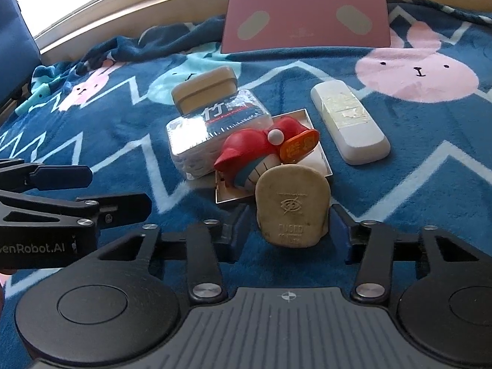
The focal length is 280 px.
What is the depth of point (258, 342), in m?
0.042
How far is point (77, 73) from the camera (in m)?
0.553
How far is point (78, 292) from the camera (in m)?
0.045
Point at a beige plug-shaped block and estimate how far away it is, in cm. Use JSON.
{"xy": [293, 206], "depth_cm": 15.8}
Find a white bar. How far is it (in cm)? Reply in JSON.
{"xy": [349, 124], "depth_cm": 22.7}
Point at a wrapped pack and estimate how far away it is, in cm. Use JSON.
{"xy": [219, 128], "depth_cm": 21.0}
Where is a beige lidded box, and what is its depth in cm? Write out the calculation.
Pixel: (205, 89)
Endpoints: (173, 102), (236, 77)
Size in the image = √((236 − 173)² + (102 − 77)²) = 68 px
True size ≈ 6.2 cm
Distance = focal length × true size ÷ size in the image = 280 × 6.2 ÷ 68 = 25.5 cm
